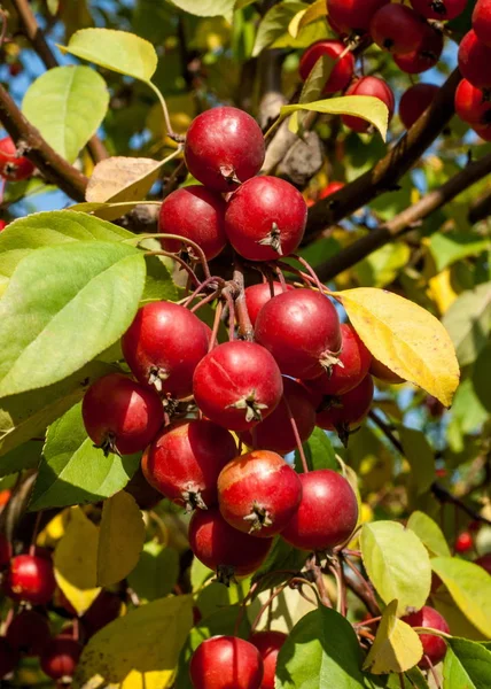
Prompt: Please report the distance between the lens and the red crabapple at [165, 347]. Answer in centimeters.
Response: 31.6 cm.

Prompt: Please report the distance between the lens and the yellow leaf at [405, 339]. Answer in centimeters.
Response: 33.9 cm.

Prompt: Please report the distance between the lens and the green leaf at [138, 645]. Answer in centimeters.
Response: 42.6 cm.

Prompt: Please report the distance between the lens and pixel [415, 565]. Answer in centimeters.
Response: 39.6 cm.

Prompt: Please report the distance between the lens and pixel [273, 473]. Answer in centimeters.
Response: 32.0 cm.

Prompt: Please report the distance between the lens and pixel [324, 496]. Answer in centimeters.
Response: 33.5 cm.

